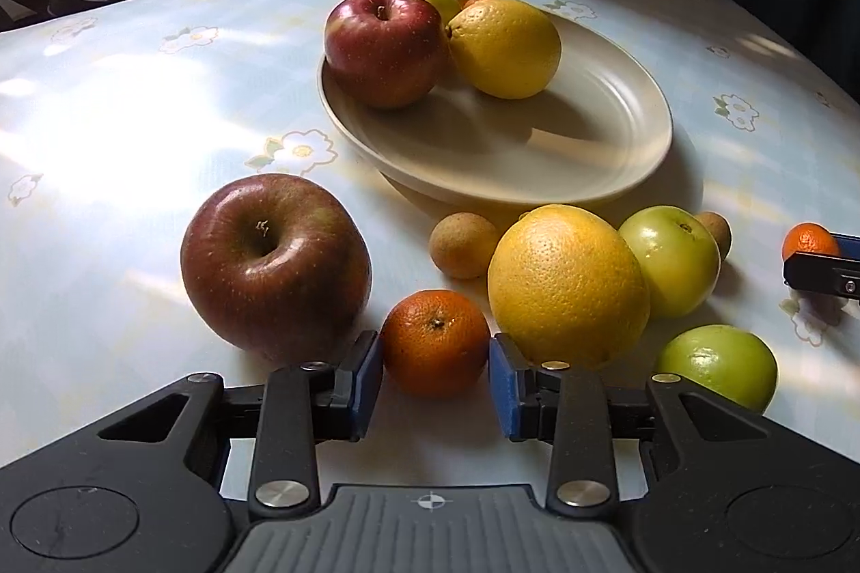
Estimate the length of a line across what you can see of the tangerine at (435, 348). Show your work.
Physical size ≈ 3.4 cm
Opposite edges: (435, 290), (435, 399)
Apparent size = 399 − 290 = 109 px
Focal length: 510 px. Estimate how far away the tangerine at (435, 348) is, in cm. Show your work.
Depth = focal length × physical size / apparent size = 510 × 3.4 / 109 = 15.9 cm
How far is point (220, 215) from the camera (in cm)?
15.4
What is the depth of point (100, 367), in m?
0.169
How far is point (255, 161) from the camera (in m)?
0.252
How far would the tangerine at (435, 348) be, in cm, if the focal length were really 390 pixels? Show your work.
Depth = focal length × physical size / apparent size = 390 × 3.4 / 109 = 12.2 cm
